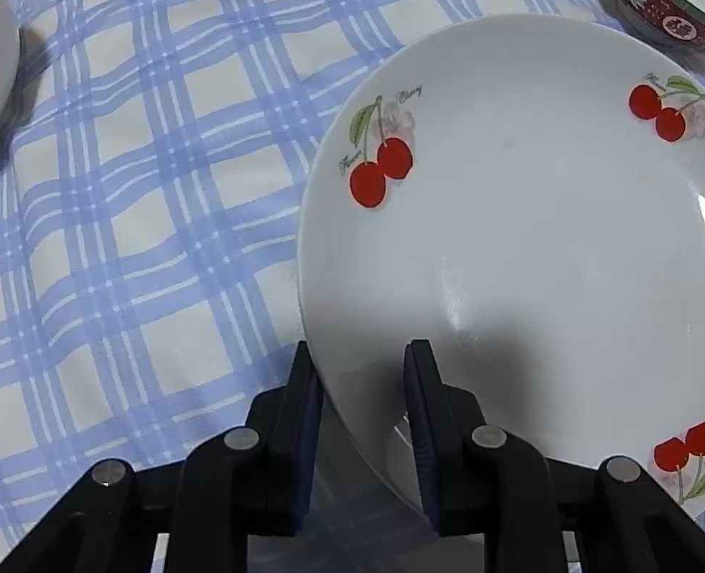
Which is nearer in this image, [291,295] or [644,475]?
[644,475]

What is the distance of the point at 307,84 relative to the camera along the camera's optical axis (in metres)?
0.176

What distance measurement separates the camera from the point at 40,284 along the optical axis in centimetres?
15.4

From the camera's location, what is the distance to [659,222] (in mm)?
144

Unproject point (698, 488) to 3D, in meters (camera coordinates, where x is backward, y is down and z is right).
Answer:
(-0.104, 0.073, 0.115)

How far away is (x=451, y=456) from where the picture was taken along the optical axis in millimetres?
75

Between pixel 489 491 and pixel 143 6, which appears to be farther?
pixel 143 6

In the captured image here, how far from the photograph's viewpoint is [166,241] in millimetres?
161

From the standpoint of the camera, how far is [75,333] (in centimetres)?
14.9

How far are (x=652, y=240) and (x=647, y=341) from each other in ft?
0.131

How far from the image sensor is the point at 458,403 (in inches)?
3.58

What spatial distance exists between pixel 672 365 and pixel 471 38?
14.3 cm

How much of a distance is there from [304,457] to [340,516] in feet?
0.239

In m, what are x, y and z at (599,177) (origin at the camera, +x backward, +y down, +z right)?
(-0.149, -0.040, 0.096)

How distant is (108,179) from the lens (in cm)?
16.6

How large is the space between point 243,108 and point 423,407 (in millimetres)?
145

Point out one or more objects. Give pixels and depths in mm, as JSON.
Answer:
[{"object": "blue checked tablecloth", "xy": [120, 218], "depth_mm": 163}]

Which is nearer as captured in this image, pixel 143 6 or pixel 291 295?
pixel 291 295
